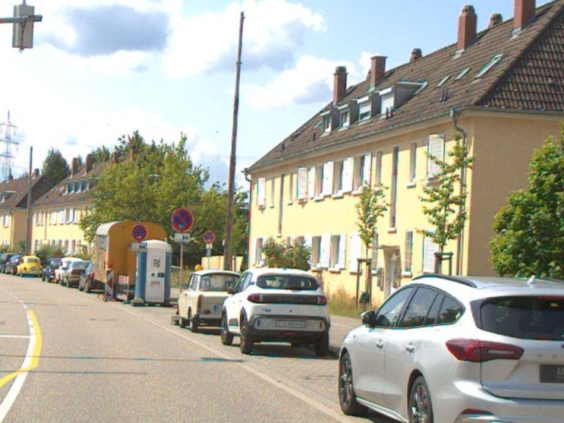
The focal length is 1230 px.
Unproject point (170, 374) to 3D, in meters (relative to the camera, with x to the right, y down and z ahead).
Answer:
(-1.54, 2.14, 16.81)

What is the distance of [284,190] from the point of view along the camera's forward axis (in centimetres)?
5931

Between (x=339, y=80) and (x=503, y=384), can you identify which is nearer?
(x=503, y=384)

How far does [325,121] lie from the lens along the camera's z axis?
5702cm

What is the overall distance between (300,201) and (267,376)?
39231 mm

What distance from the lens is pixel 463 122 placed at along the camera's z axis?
38.8 meters

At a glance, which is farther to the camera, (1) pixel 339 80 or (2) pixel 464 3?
(1) pixel 339 80

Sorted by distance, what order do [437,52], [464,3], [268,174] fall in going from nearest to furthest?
[464,3] → [437,52] → [268,174]

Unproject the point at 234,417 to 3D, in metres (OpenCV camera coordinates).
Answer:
(-0.48, 1.98, 12.35)

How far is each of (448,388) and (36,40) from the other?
1424cm

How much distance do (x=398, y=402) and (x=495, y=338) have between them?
2.03m

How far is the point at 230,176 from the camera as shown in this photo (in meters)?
48.3

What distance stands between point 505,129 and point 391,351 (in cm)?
2734

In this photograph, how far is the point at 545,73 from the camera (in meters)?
39.3

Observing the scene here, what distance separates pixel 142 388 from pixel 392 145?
101ft

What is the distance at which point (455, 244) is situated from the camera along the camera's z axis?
38.8 meters

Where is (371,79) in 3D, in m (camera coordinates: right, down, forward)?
(4.10, -5.85, 58.09)

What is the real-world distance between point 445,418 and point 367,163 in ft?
123

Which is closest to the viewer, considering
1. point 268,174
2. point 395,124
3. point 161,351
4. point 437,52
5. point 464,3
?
point 161,351

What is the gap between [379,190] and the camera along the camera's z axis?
1630 inches

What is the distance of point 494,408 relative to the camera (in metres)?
9.71

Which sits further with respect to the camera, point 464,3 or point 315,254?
point 315,254

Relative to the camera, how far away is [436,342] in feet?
34.2
